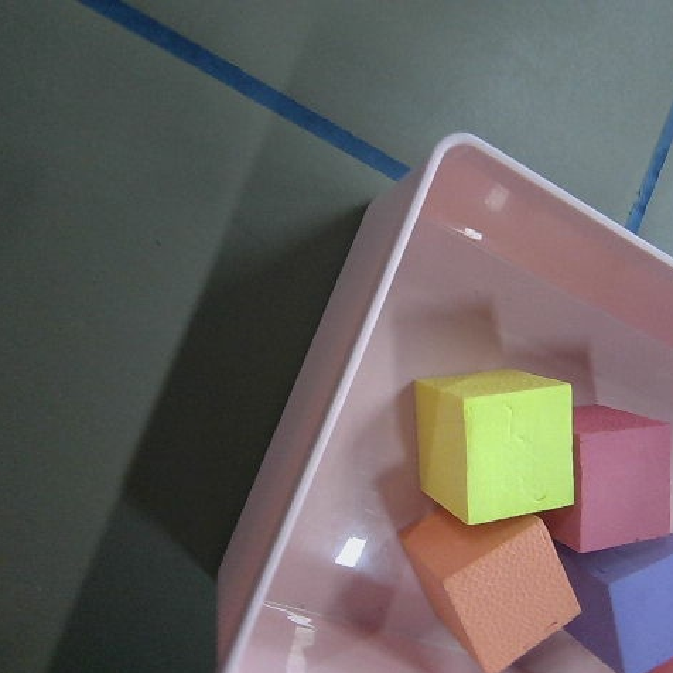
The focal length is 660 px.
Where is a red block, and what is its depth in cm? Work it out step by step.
Location: (622, 448)
Edges: (605, 407), (605, 547)
Span in pixels = 547 − 407 = 140 px
True span ≈ 8.0 cm
Distance = focal length × true span / span in pixels = 660 × 8.0 / 140 = 37.7 cm
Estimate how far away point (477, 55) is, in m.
0.36
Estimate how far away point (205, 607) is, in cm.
33.5
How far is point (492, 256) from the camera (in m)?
0.37
